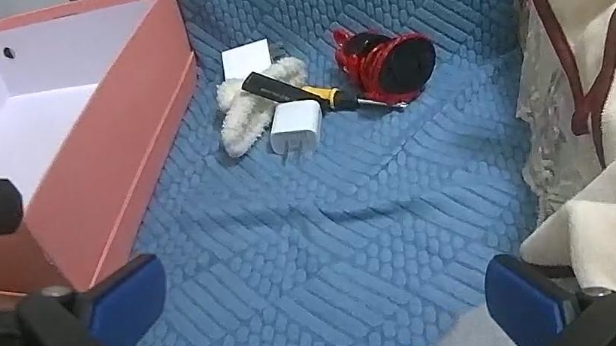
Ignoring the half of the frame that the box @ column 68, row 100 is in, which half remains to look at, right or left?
right

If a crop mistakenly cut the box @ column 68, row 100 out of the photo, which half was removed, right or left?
left

